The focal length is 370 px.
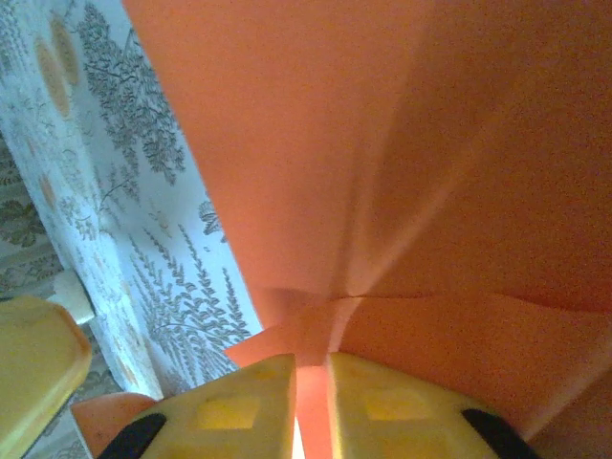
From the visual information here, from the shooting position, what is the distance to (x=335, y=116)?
6.6 cm

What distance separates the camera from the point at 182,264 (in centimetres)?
15.0

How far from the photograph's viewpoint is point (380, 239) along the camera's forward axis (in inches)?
2.76

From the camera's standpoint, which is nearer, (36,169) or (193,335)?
(193,335)

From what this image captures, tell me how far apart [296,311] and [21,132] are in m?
0.367

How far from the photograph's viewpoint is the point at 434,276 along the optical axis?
0.065 meters

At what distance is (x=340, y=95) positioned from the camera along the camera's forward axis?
64 millimetres

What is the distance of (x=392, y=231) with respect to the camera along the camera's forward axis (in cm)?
6.7

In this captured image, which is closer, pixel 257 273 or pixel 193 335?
pixel 257 273

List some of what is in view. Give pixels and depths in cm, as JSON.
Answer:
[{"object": "paper", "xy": [382, 143], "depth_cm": 6.1}]

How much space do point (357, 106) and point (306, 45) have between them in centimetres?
1.5

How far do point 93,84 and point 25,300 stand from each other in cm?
9.2

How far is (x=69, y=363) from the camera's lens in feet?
0.286

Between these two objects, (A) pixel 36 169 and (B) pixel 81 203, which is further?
(A) pixel 36 169

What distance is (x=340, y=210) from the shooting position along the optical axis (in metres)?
0.074

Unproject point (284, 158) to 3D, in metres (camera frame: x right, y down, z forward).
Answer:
(-0.005, -0.015, 0.080)

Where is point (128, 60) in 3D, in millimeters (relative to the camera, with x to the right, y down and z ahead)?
(-58, -54, 119)

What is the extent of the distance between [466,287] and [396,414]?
1.14 inches
